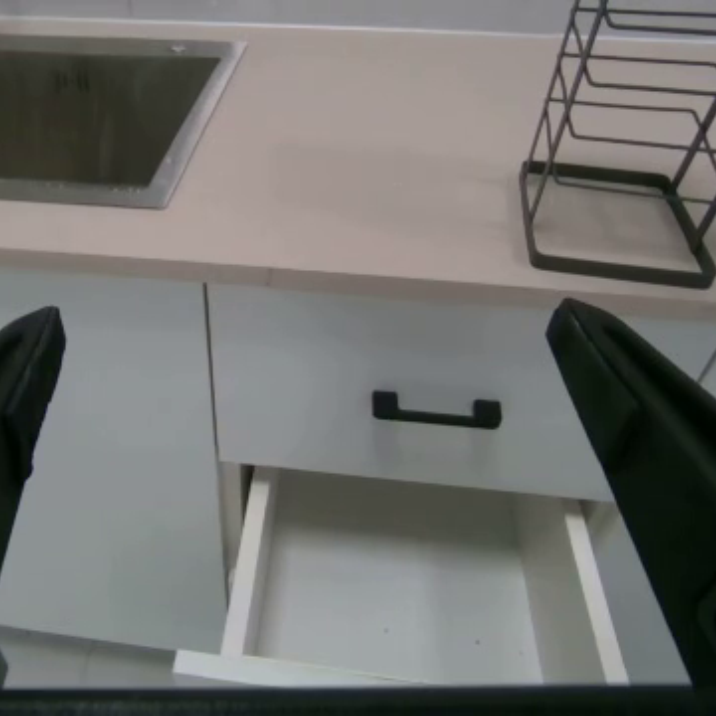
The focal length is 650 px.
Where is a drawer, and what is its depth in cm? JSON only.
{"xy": [410, 583], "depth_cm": 69.7}
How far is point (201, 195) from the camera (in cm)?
50.6
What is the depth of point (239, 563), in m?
0.570
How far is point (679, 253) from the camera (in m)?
0.448
